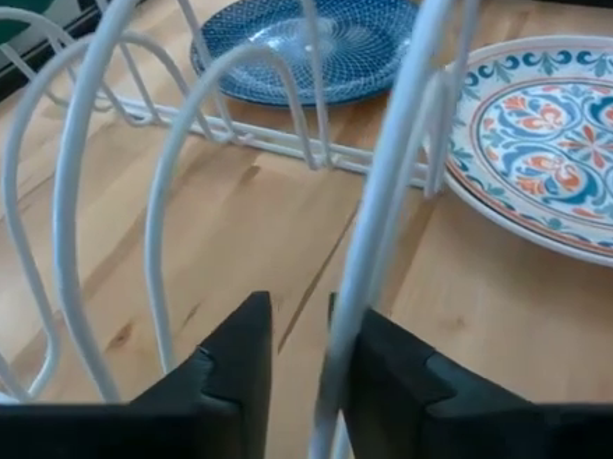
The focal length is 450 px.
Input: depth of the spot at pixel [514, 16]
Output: approx. 464 millimeters
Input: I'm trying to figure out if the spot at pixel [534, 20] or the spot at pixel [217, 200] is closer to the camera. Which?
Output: the spot at pixel [217, 200]
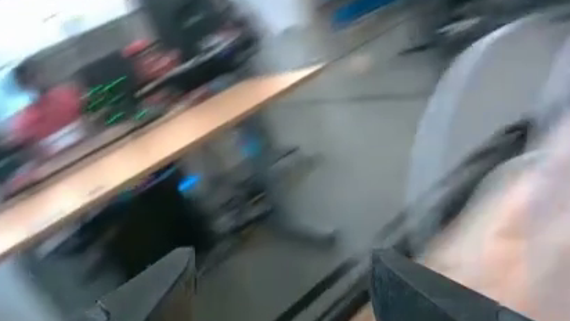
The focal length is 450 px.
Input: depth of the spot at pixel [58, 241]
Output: approx. 1914 millimeters
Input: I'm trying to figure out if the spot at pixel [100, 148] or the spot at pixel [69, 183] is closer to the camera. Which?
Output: the spot at pixel [69, 183]
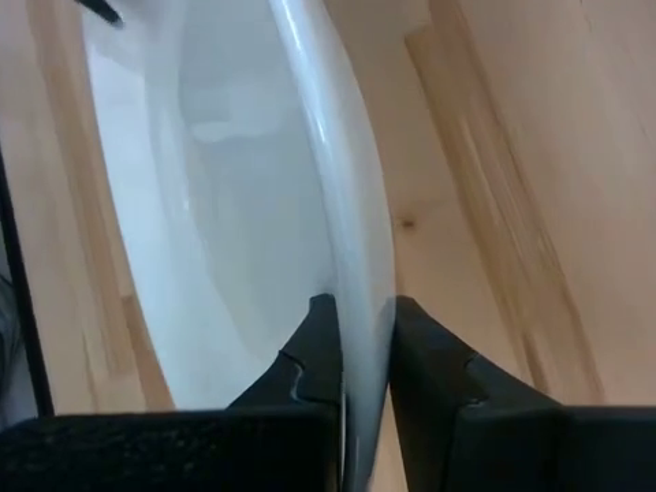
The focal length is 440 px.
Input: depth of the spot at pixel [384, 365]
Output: approx. 80 millimeters
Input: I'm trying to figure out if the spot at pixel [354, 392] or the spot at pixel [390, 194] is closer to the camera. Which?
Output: the spot at pixel [354, 392]
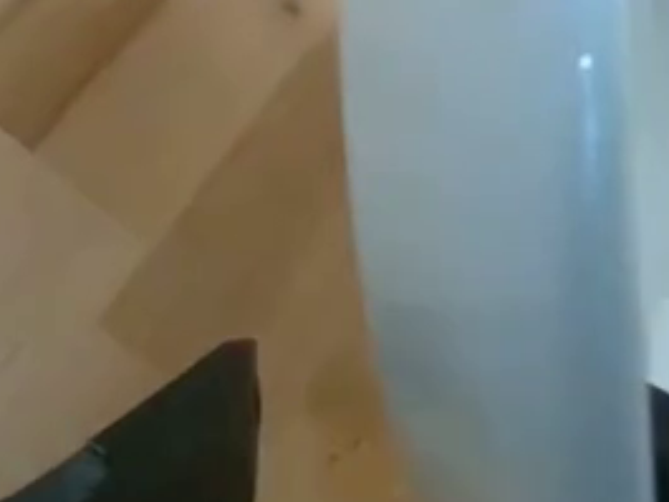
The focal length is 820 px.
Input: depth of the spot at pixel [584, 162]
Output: approx. 64 millimeters
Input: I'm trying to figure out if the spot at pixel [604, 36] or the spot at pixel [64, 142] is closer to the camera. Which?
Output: the spot at pixel [604, 36]
